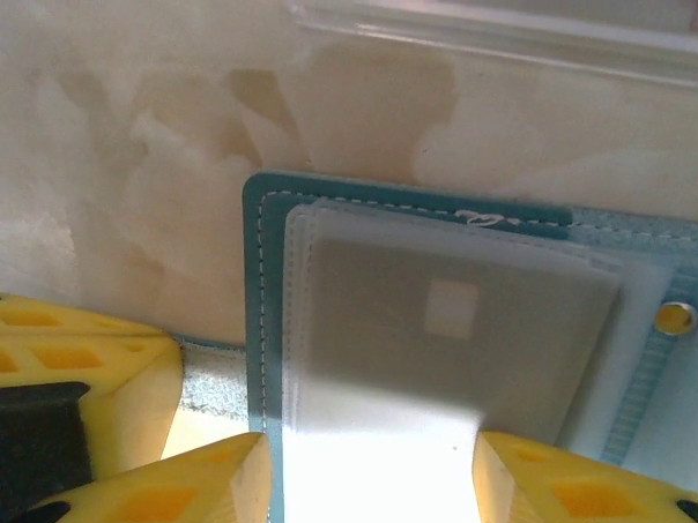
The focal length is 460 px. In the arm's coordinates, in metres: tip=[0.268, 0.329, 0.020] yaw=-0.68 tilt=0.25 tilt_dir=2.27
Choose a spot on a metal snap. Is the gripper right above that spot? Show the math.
Metal snap: pixel (676, 315)
Going straight down, the gripper lands at: (378, 436)
Error right in the picture ≈ 0.051 m
Error up in the picture ≈ 0.034 m
Picture right, in the arm's axes = (cos(yaw), sin(yaw)) = (cos(-0.68), sin(-0.68)) = (0.778, -0.629)
Picture up, in the arm's axes = (-sin(yaw), cos(yaw)) = (0.629, 0.778)
Move = error right · picture right + error up · picture up = 0.051 · (0.778, -0.629) + 0.034 · (0.629, 0.778) = (0.061, -0.006) m
Goal = tip + move = (0.268, 0.329) + (0.061, -0.006) = (0.329, 0.323) m
Distance to move = √(0.061² + (-0.006)²) = 0.061 m
Lined up (within 0.02 m)? 0.061 ≥ 0.02, so no
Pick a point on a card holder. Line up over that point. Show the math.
Card holder: pixel (260, 346)
Going straight down, the gripper lands at: (378, 436)
Error right in the picture ≈ -0.027 m
Error up in the picture ≈ 0.017 m
Picture right, in the arm's axes = (cos(yaw), sin(yaw)) = (cos(-0.68), sin(-0.68)) = (0.778, -0.629)
Picture up, in the arm's axes = (-sin(yaw), cos(yaw)) = (0.629, 0.778)
Move = error right · picture right + error up · picture up = -0.027 · (0.778, -0.629) + 0.017 · (0.629, 0.778) = (-0.010, 0.030) m
Goal = tip + move = (0.268, 0.329) + (-0.010, 0.030) = (0.258, 0.359) m
Distance to move = √((-0.010)² + 0.030²) = 0.032 m
Lined up before moving (within 0.02 m)? 0.032 ≥ 0.02, so no
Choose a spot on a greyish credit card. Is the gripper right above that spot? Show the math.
Greyish credit card: pixel (462, 335)
Going straight down, the gripper lands at: (378, 436)
Error right in the picture ≈ 0.016 m
Error up in the picture ≈ 0.026 m
Picture right, in the arm's axes = (cos(yaw), sin(yaw)) = (cos(-0.68), sin(-0.68)) = (0.778, -0.629)
Picture up, in the arm's axes = (-sin(yaw), cos(yaw)) = (0.629, 0.778)
Move = error right · picture right + error up · picture up = 0.016 · (0.778, -0.629) + 0.026 · (0.629, 0.778) = (0.029, 0.010) m
Goal = tip + move = (0.268, 0.329) + (0.029, 0.010) = (0.297, 0.339) m
Distance to move = √(0.029² + 0.010²) = 0.031 m
Lined up (within 0.02 m)? 0.031 ≥ 0.02, so no
